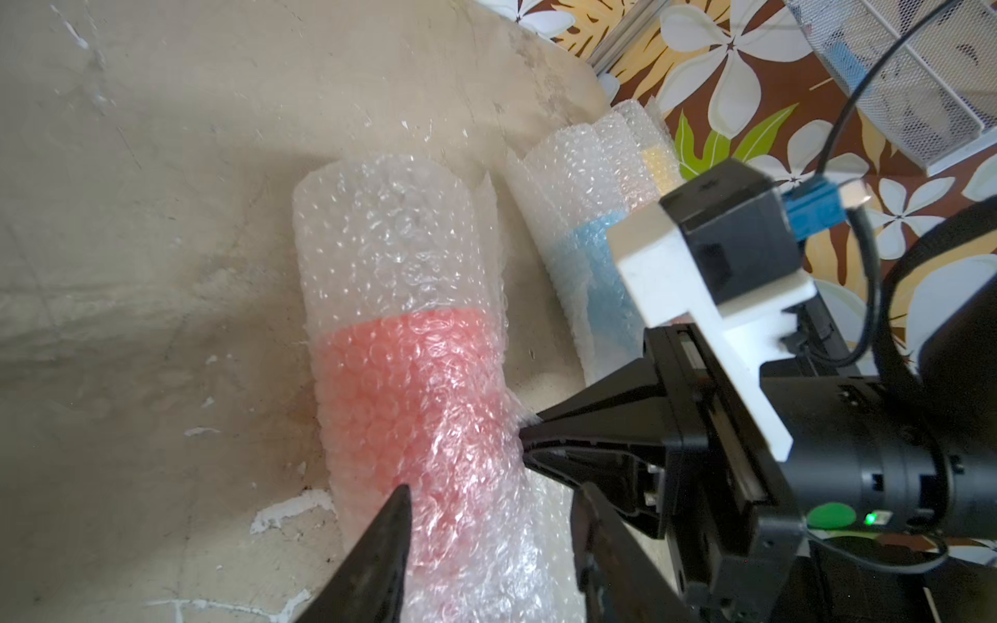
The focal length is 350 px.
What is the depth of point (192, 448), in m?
0.161
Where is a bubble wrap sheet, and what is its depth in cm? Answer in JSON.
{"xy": [420, 414], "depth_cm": 14.4}
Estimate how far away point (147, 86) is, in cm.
20.1
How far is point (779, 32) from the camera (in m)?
0.526
